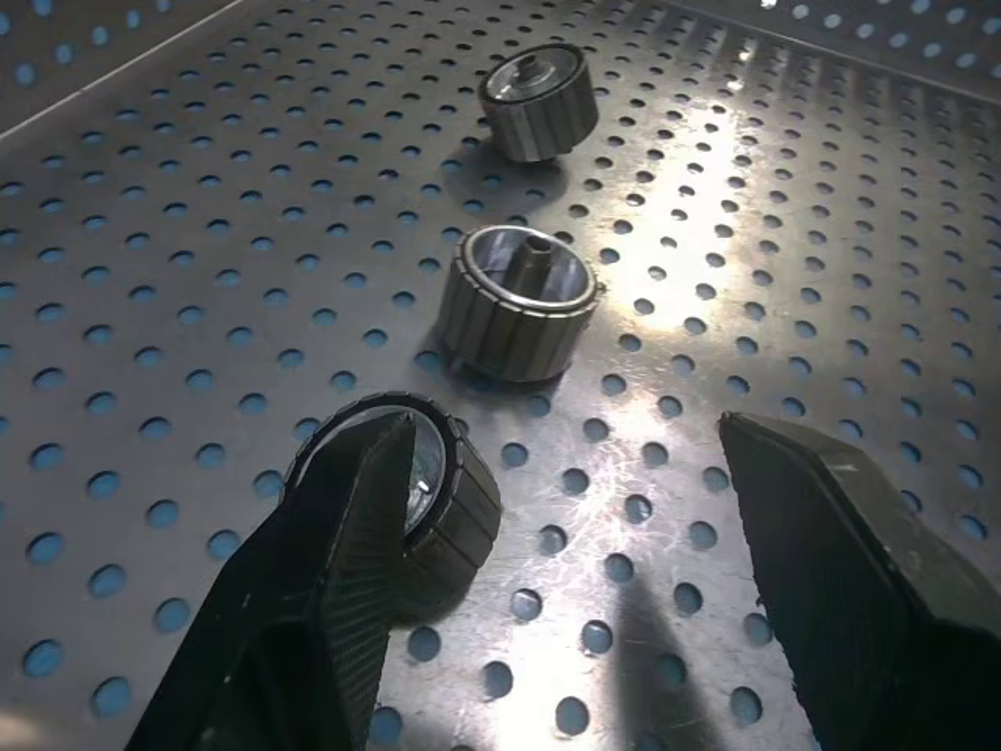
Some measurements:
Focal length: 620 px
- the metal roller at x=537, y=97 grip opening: 3.3 cm
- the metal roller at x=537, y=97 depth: 18.2 cm
